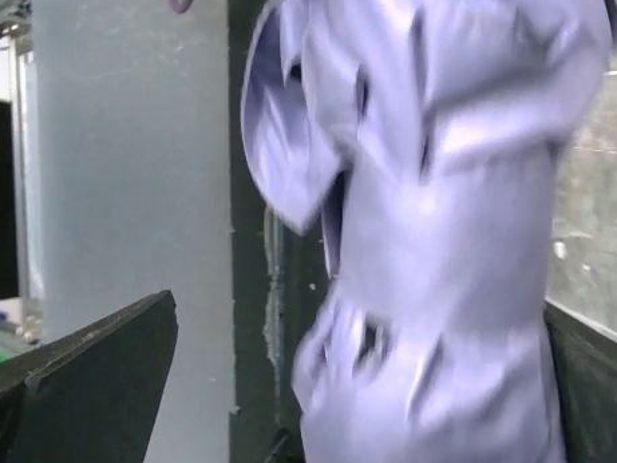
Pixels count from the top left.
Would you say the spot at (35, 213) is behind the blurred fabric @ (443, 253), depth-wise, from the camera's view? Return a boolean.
true
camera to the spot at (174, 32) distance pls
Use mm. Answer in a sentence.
The estimated depth of the spot at (174, 32) from the camera is 507mm.
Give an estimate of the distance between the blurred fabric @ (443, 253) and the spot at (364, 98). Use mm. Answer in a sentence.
Going straight from the blurred fabric @ (443, 253) to the spot at (364, 98) covers 31mm.
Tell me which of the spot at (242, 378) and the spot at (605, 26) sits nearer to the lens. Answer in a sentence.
Comparing how far the spot at (242, 378) and the spot at (605, 26) are from the camera, the nearer is the spot at (605, 26).
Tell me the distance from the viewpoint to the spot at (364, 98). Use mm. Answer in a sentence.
Relative to the camera, the spot at (364, 98) sits at a depth of 103mm.
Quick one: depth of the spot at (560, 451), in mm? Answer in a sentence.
As far as I can tell, the spot at (560, 451) is 102mm from the camera.
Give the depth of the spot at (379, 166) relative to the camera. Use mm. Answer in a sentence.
The z-distance from the camera to the spot at (379, 166) is 103mm.
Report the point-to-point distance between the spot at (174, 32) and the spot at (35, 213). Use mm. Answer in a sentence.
The spot at (174, 32) and the spot at (35, 213) are 361mm apart.
